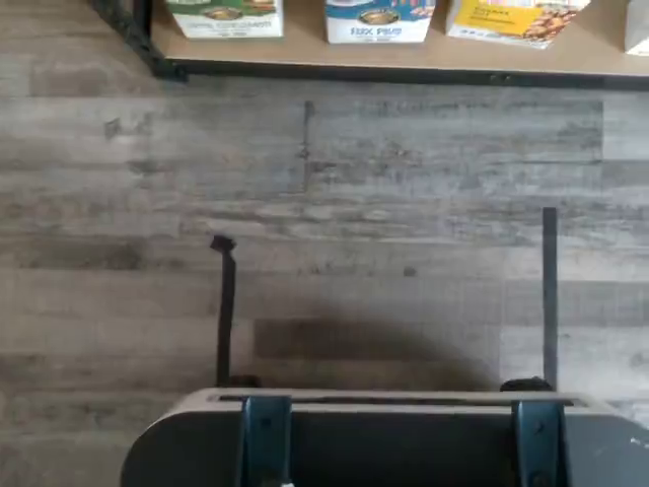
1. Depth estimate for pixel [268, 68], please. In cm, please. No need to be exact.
around 83 cm
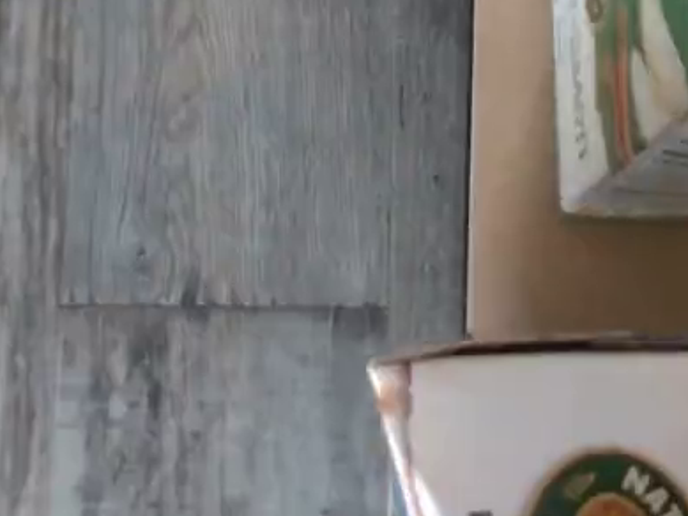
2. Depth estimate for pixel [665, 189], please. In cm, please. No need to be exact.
around 29 cm
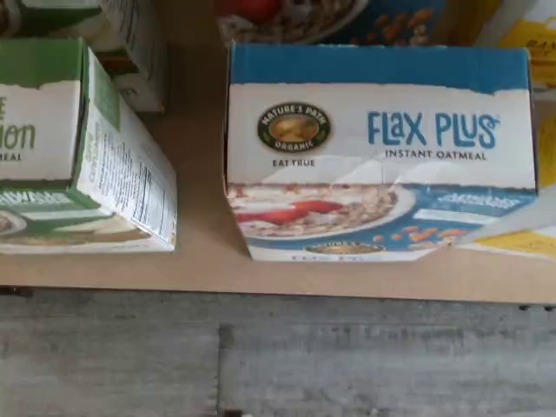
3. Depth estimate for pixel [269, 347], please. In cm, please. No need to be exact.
around 47 cm
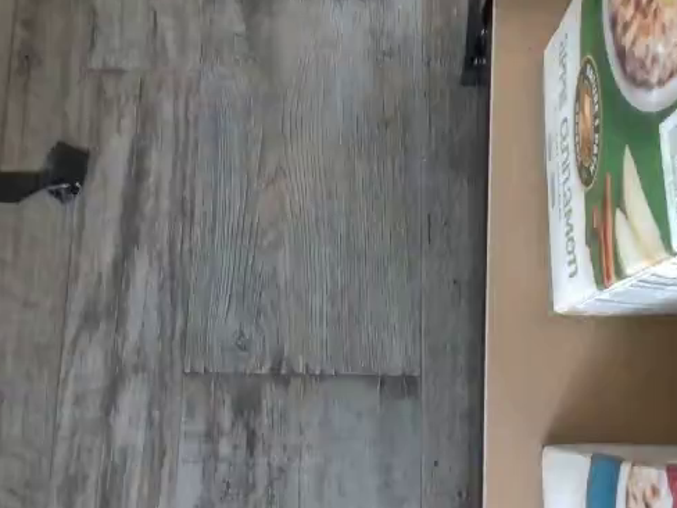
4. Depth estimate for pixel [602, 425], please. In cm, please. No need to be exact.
around 37 cm
